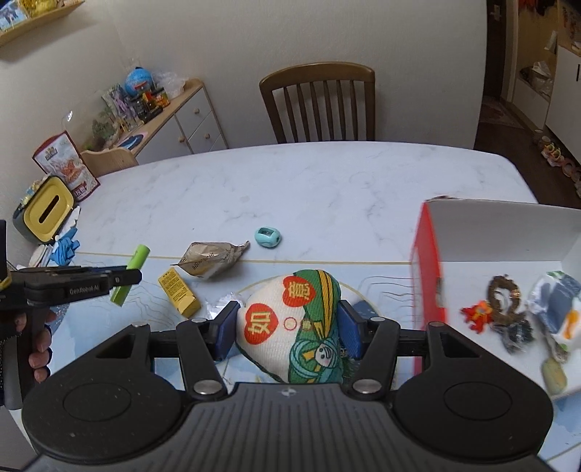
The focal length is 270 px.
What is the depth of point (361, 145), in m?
0.521
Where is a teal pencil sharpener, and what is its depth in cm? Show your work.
Location: (267, 236)
Endpoints: (255, 235), (280, 239)
Apparent span = √((280 − 255)² + (239 − 235)²) = 25 px
Physical span ≈ 3.8 cm
Distance from the camera = focal length × physical span ÷ apparent span = 270 × 3.8 ÷ 25 = 41.0 cm
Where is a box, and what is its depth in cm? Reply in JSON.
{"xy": [467, 243], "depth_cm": 28.9}
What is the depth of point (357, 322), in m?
0.099
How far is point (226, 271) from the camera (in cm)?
39.3
